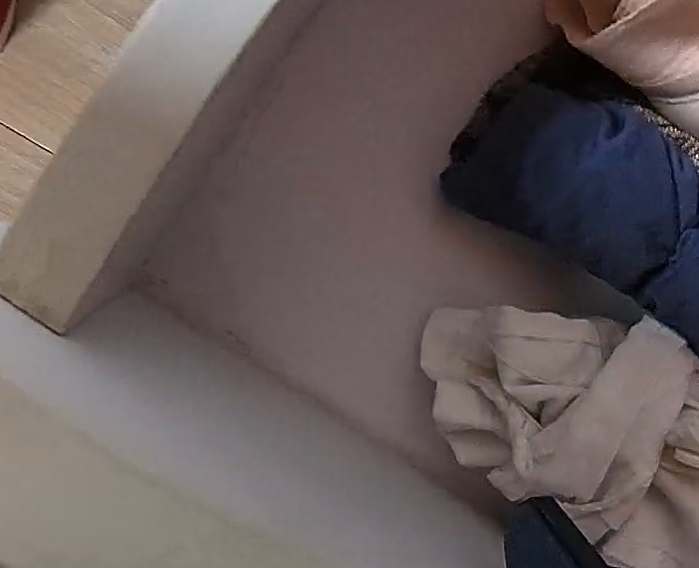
Please report how much more distance separates the camera from pixel 621,266 than from pixel 75,231. Measure in millimetres. Leave out the unit.
Answer: 43
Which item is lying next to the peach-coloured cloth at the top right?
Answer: A dark blue bundle of fabric is lying next to the peach-coloured cloth.
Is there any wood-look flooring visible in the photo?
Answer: Yes, some wood-look flooring shows in the upper left corner.
Compute the depth of the spot at 682,244 in camera coordinates. Measure in millimetres. Leave out the unit.
Answer: 141
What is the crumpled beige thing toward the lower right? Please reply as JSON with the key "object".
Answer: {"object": "crumpled beige fabric"}
